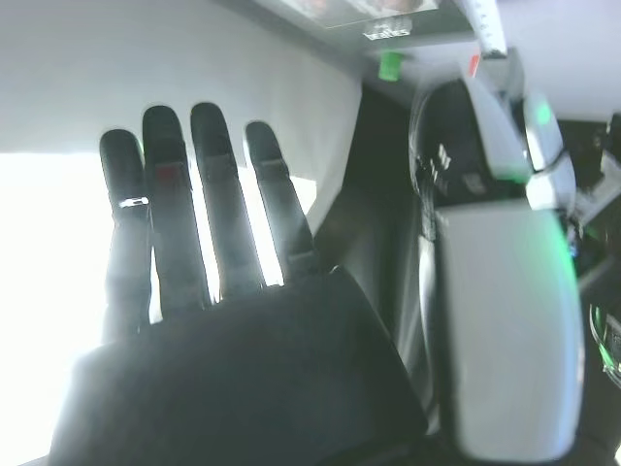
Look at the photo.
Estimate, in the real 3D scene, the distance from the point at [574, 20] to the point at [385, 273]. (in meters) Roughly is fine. The segment joining the point at [574, 20] and the point at [385, 273] has a length of 0.55 m.
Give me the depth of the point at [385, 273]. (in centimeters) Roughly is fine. In camera coordinates, the point at [385, 273] has a depth of 75 cm.
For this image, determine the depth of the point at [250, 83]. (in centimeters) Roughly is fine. The point at [250, 83] sits 40 cm from the camera.
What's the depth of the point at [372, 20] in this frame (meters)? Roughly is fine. In this image, the depth of the point at [372, 20] is roughly 0.29 m.
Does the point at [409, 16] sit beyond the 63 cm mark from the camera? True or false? False
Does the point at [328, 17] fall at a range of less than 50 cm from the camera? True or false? True
